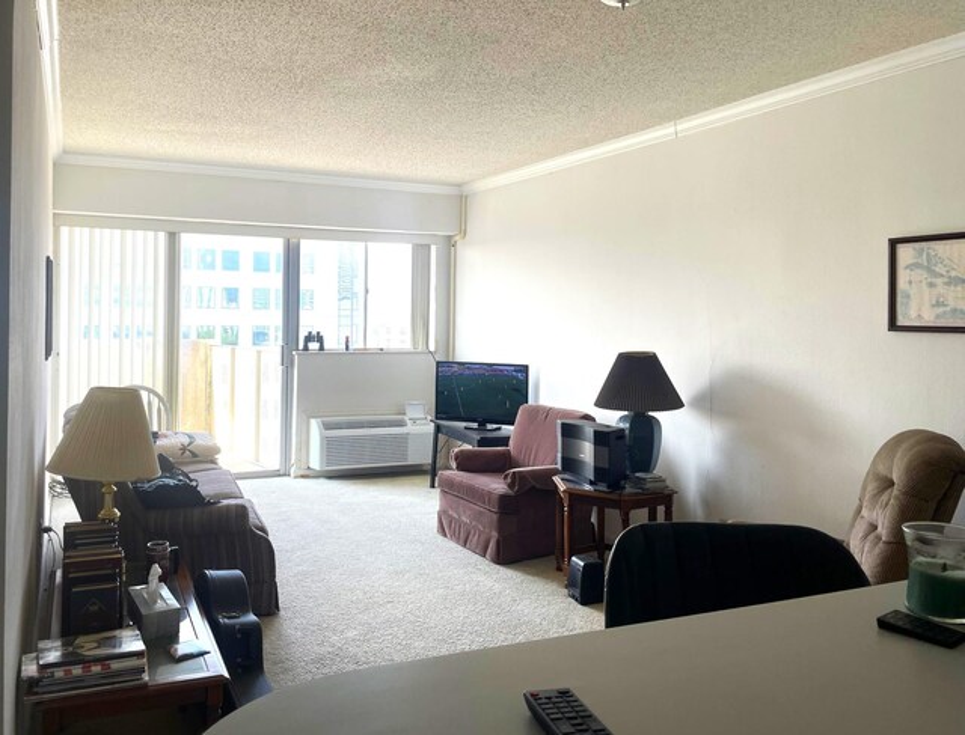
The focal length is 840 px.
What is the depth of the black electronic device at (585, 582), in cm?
422.3
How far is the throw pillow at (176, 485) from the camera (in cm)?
368.6
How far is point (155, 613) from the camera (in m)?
2.65
